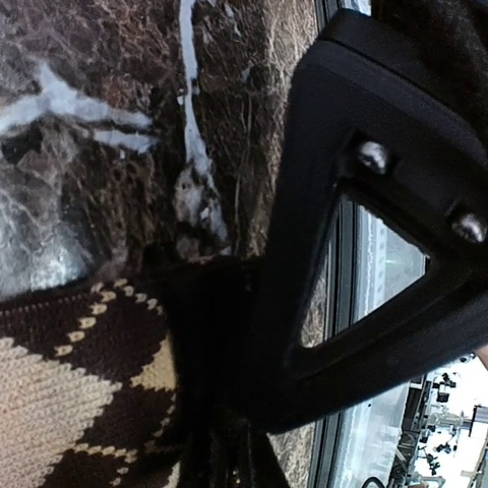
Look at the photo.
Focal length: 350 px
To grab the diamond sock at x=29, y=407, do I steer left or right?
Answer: left
